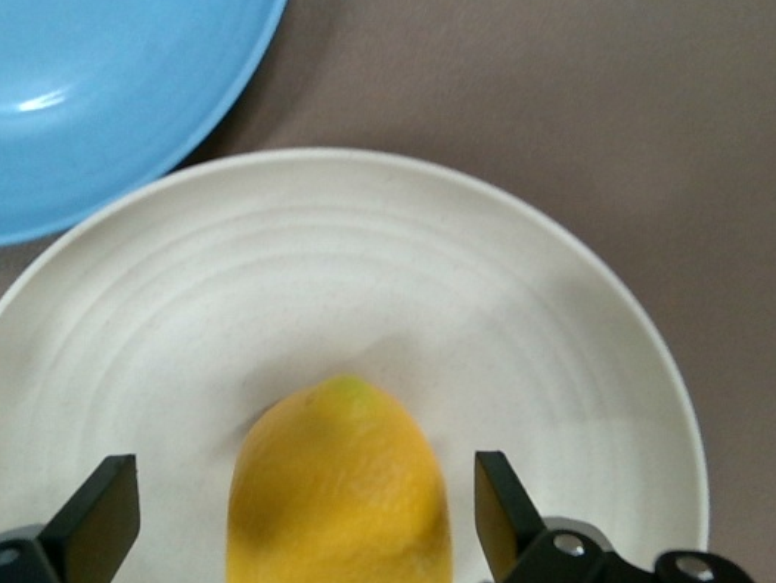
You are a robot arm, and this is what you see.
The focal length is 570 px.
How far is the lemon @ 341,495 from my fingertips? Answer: ~3.2 centimetres
